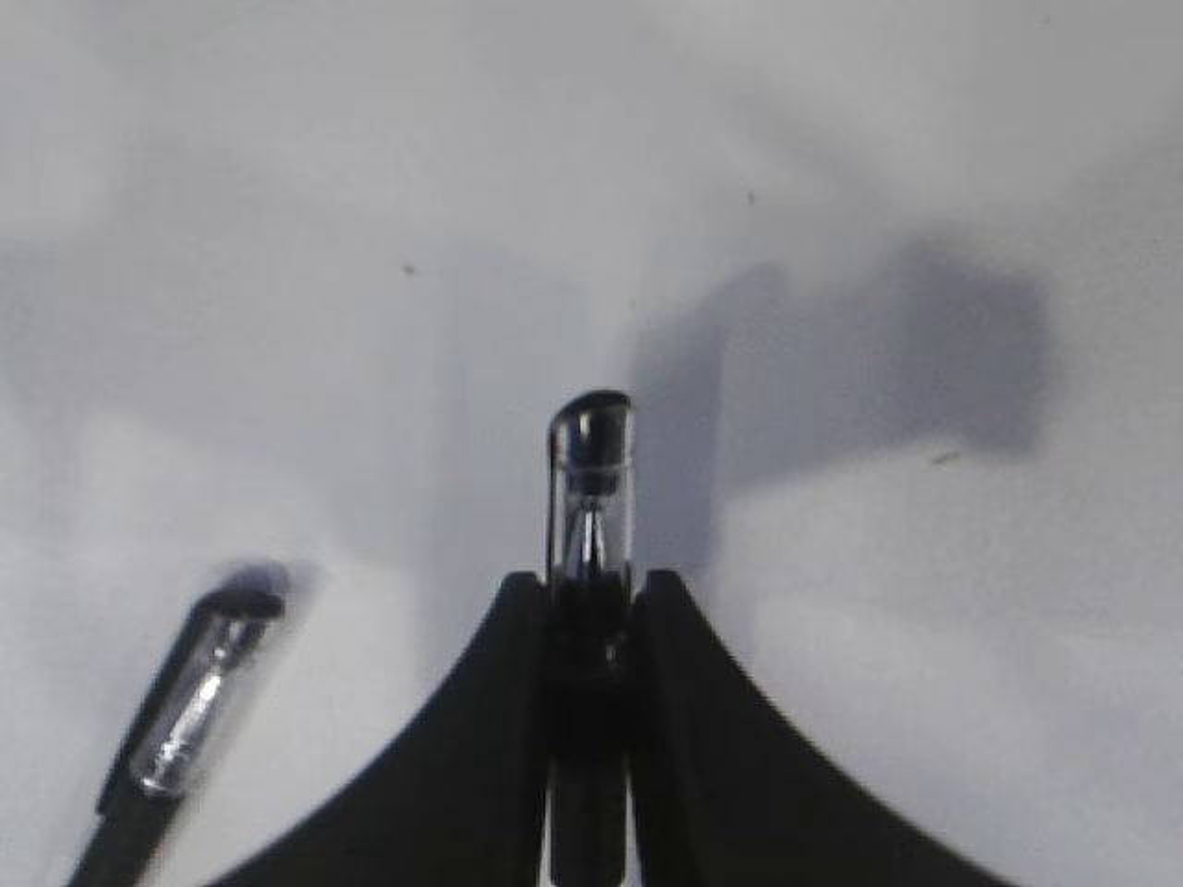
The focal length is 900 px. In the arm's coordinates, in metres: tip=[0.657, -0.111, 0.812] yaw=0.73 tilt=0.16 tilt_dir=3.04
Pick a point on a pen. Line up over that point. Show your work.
Pen: at (161, 756)
Going straight down, the gripper lands at: (586, 598)
Error right in the image: about -0.068 m
Error up in the image: about -0.036 m
Image right, in the arm's axes = (cos(yaw), sin(yaw)) = (cos(0.73), sin(0.73)) = (0.745, 0.667)
Image up, in the arm's axes = (-sin(yaw), cos(yaw)) = (-0.667, 0.745)
Move = error right * image right + error up * image up = -0.068 * (0.745, 0.667) + (-0.036) * (-0.667, 0.745) = (-0.027, -0.072) m
New position = tip + move = (0.657, -0.111) + (-0.027, -0.072) = (0.630, -0.183) m
Length of the move = sqrt((-0.027)^2 + (-0.072)^2) = 0.077 m
Lined up before the move (within 0.02 m)? 0.077 >= 0.02, so no
